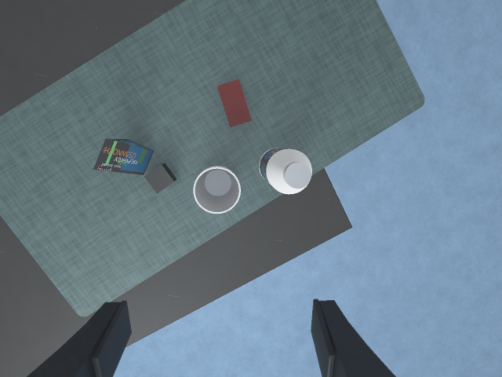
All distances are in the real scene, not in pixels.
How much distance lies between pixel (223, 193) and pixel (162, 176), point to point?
about 96 millimetres
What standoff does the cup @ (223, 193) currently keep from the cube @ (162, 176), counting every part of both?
about 35 millimetres
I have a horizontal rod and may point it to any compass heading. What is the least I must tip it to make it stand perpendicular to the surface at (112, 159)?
about 23°
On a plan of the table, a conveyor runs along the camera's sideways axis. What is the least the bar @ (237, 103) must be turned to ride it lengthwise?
about 72°
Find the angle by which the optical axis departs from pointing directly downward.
about 9°
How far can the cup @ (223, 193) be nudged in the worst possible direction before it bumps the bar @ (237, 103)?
about 62 millimetres
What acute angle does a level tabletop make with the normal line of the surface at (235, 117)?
about 90°
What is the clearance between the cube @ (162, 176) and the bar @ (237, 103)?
about 113 millimetres
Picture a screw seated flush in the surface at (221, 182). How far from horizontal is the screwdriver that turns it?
about 90°
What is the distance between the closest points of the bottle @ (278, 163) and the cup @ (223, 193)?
about 36 millimetres
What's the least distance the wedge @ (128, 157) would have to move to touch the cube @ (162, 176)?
about 6 millimetres
